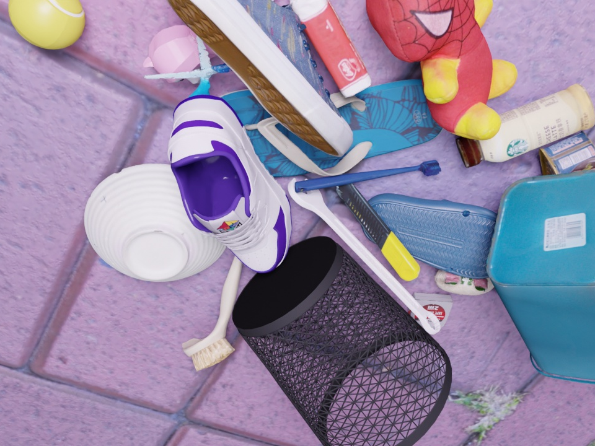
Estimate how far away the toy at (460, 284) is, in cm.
81.8
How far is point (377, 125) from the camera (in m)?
0.638
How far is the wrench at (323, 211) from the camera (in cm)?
73.0
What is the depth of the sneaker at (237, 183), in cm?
63.7
